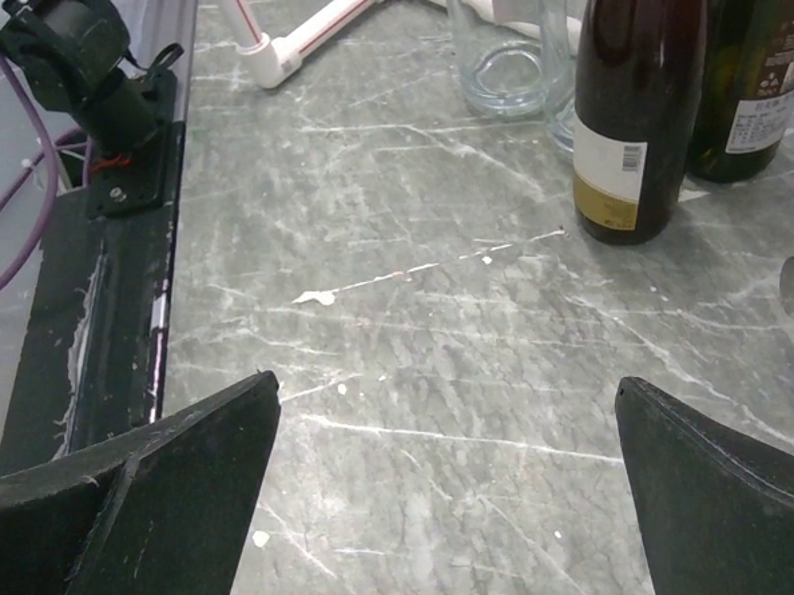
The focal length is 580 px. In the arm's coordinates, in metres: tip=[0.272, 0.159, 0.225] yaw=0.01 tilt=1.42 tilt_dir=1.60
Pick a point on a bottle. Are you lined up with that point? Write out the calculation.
Bottle: pixel (642, 39)
Spot straight below the gripper: (511, 546)
Gap right in the picture: about 0.089 m
Gap up in the picture: about 0.213 m
Picture right, in the arm's axes = (cos(yaw), sin(yaw)) = (cos(0.01), sin(0.01)) = (1.000, 0.010)
Picture up, in the arm's axes = (-sin(yaw), cos(yaw)) = (-0.010, 1.000)
Move = gap right * picture right + gap up * picture up = 0.089 * (1.000, 0.010) + 0.213 * (-0.010, 1.000) = (0.087, 0.214) m
Goal = tip + move = (0.272, 0.159) + (0.087, 0.214) = (0.359, 0.373) m
Length of the move = sqrt(0.087^2 + 0.214^2) = 0.231 m
Lined up (within 0.02 m)? 0.231 >= 0.02, so no
